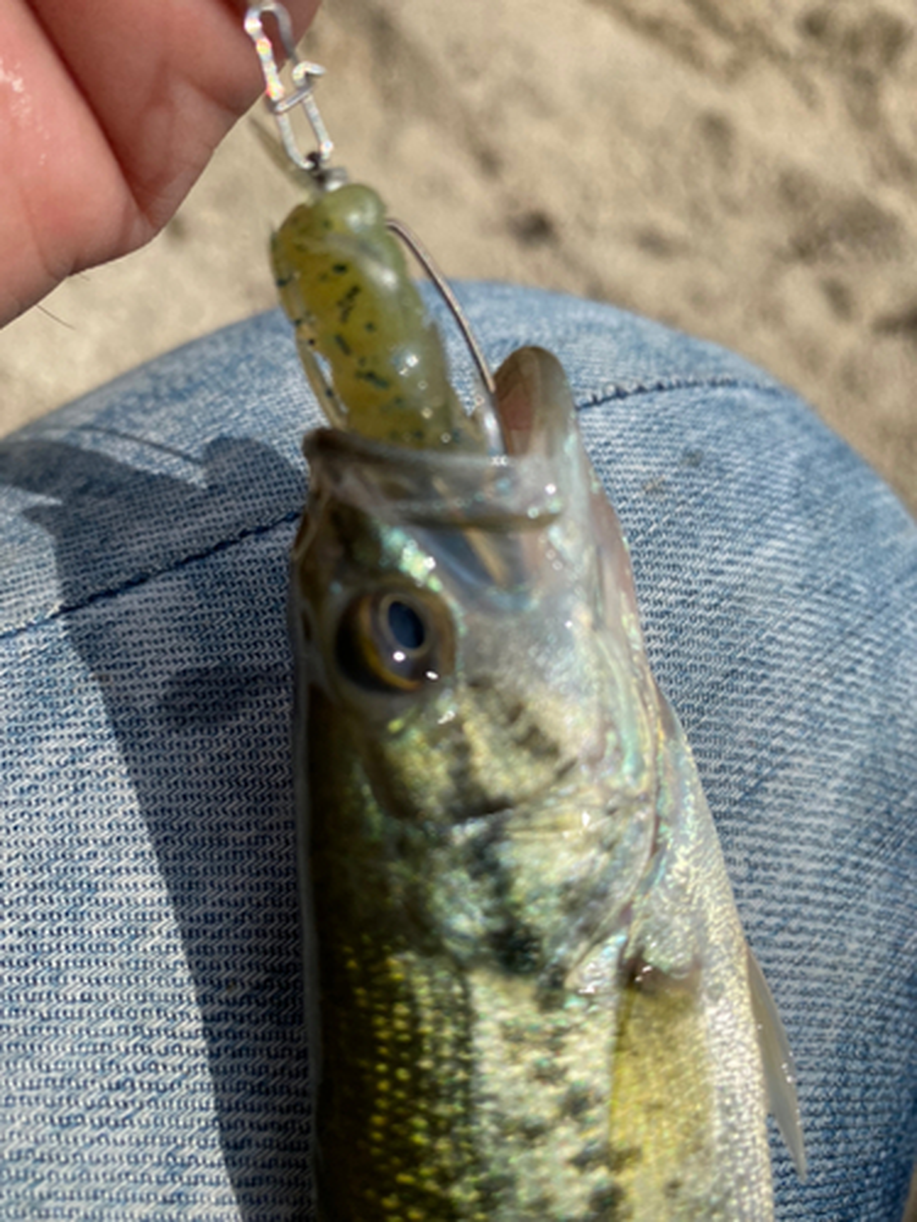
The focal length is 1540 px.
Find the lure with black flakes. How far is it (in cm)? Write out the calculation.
Position in the image: (365, 323)
Edge pixels: (309, 204), (424, 446)
Apparent span = sqrt((424 - 309)^2 + (446 - 204)^2) = 268 px
True span ≈ 2.7 cm
Depth = focal length * true span / apparent span = 1540 * 2.7 / 268 = 15.5 cm
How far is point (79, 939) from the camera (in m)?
0.183
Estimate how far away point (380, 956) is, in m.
0.163
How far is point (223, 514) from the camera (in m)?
0.205
